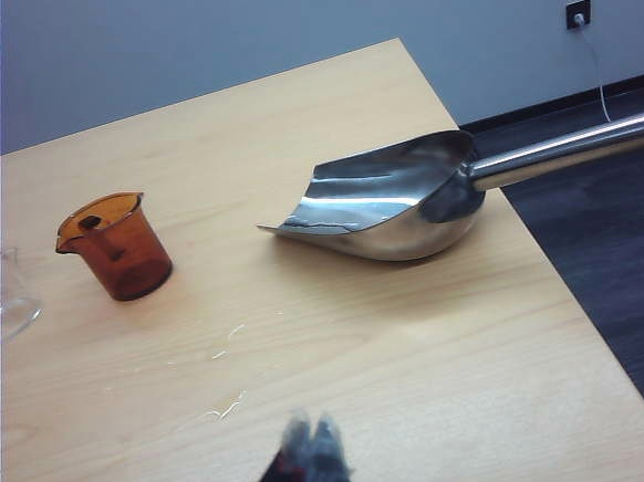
fingertip plane to the steel scoop at pixel (406,216)	18.8 cm
the steel scoop at pixel (406,216) side relative to gripper (left/right)	right
